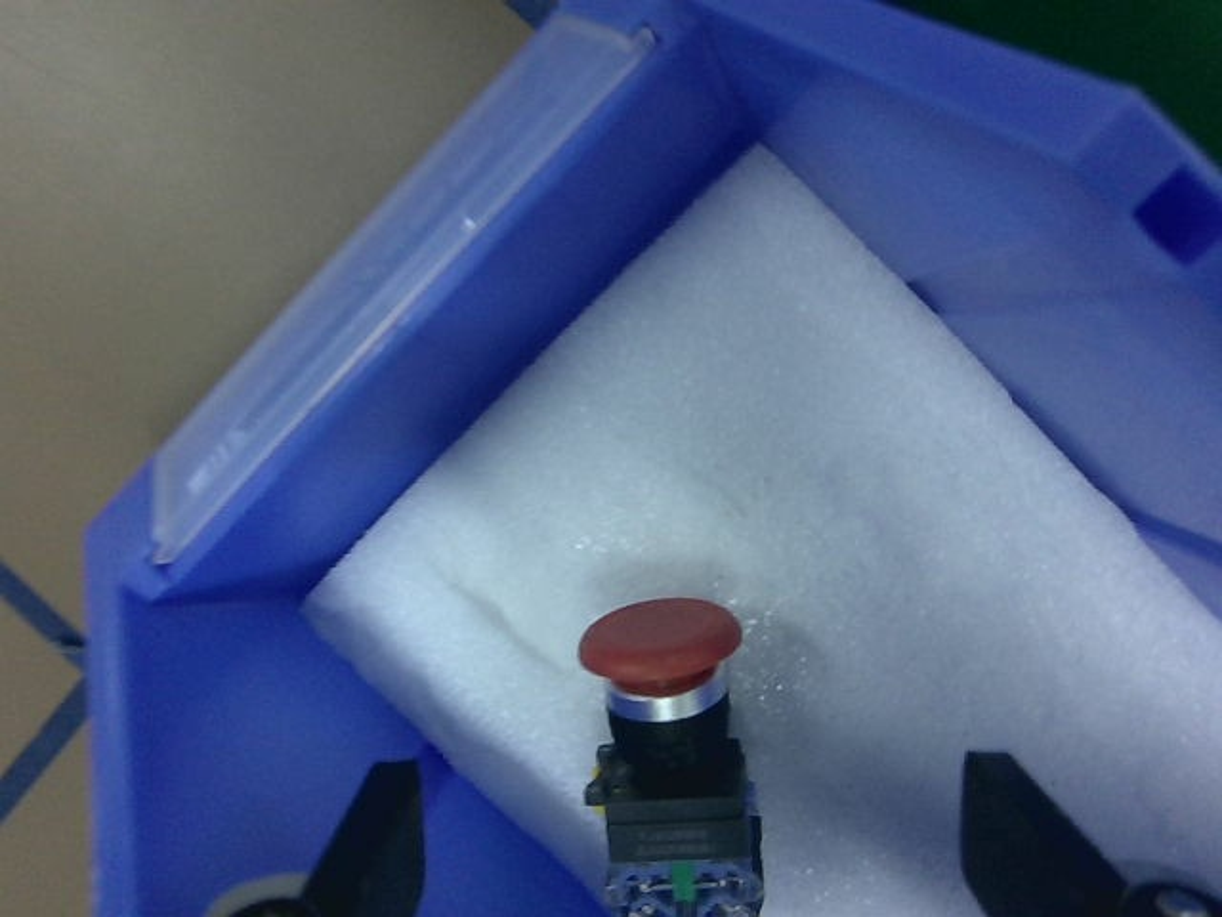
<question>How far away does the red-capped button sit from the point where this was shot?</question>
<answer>That's 178 mm.</answer>
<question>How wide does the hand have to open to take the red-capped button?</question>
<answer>Best guess: 34 mm.</answer>
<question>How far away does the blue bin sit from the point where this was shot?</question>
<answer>The camera is 110 mm from the blue bin.</answer>
